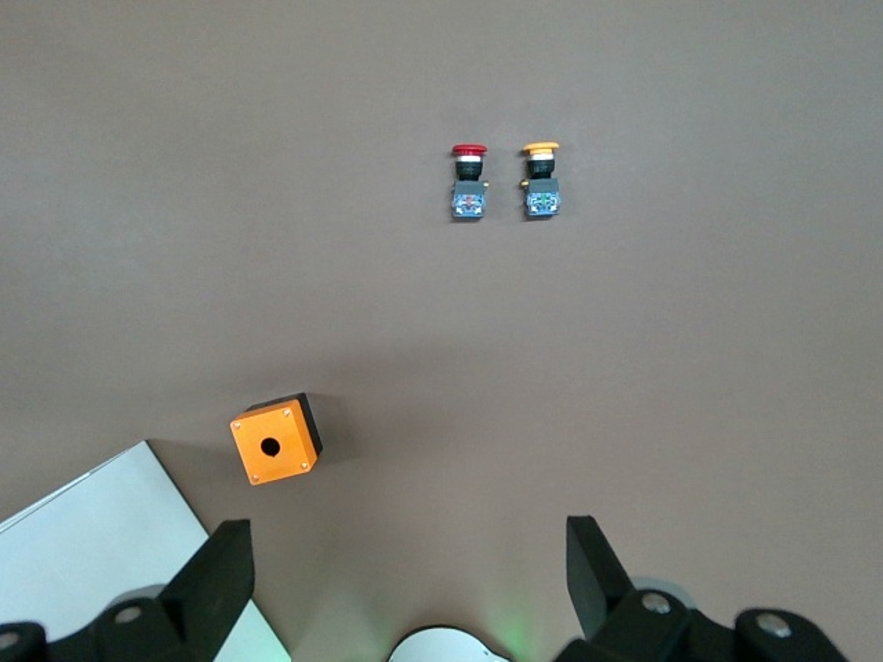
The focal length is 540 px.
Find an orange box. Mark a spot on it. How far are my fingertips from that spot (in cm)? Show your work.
Where the fingertips would meet: at (409, 527), depth ≈ 16.4 cm
Orange box: at (273, 433), depth ≈ 58.8 cm
Forward = object depth − fingertip depth = 58.8 − 16.4 = 42.4 cm
Right of the fingertips ≈ -17.8 cm
Down from the fingertips ≈ 5.1 cm
Distance = √(forward² + right² + down²) = √(42.4² + (-17.8)² + 5.1²) = 46.3 cm
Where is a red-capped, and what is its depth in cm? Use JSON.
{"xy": [471, 148], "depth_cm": 57.0}
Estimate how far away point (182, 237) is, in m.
0.616
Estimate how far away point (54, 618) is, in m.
0.432
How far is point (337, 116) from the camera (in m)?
0.591
